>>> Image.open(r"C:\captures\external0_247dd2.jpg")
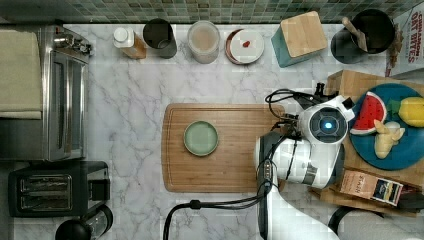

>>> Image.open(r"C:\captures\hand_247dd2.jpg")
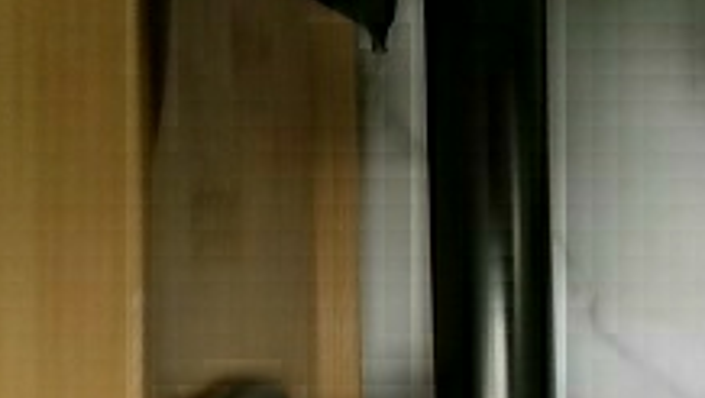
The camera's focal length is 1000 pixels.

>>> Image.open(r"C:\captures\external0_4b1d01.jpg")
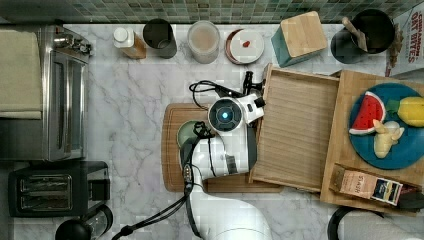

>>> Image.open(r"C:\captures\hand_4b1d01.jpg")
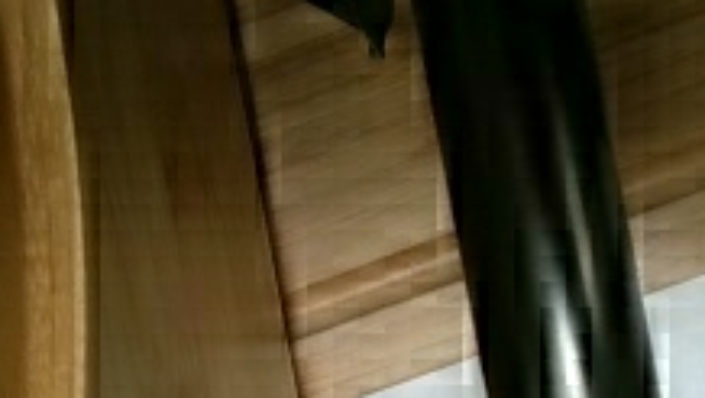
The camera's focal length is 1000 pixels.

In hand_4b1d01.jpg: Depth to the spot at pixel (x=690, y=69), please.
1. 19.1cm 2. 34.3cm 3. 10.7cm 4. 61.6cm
1
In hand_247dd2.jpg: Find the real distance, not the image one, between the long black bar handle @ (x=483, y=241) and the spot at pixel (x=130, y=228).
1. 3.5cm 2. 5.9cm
2
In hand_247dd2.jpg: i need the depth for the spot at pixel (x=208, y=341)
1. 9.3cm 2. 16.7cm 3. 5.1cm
2
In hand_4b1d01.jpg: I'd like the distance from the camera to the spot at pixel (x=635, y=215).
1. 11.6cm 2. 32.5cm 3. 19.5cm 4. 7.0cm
3
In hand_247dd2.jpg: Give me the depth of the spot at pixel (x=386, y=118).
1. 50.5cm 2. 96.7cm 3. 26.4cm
3
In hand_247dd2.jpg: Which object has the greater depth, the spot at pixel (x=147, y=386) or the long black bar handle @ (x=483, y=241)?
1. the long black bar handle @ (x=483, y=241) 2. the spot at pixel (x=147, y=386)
1
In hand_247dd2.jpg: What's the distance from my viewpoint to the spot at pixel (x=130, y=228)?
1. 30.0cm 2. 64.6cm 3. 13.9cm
3
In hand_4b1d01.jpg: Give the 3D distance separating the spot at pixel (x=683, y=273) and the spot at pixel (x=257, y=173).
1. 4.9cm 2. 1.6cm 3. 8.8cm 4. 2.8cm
3
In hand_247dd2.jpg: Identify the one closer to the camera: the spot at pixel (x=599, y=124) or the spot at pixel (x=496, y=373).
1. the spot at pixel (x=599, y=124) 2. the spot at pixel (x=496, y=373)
2
